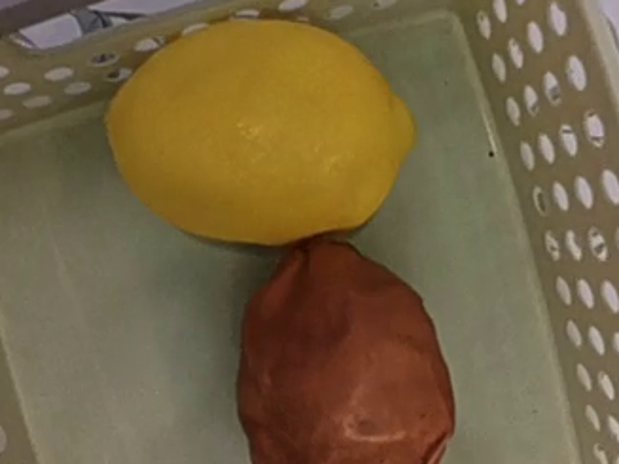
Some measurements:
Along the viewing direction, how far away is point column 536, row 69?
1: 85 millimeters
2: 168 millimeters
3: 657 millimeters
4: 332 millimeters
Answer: 2
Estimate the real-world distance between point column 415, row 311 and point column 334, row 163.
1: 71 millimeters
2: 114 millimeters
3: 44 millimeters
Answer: 3
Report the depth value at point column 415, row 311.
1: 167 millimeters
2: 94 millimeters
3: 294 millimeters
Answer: 1
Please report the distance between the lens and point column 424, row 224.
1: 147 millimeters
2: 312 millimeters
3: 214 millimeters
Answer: 3
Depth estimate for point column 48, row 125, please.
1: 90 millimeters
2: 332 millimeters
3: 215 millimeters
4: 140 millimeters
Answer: 3
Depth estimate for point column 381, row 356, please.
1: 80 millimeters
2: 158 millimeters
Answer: 2
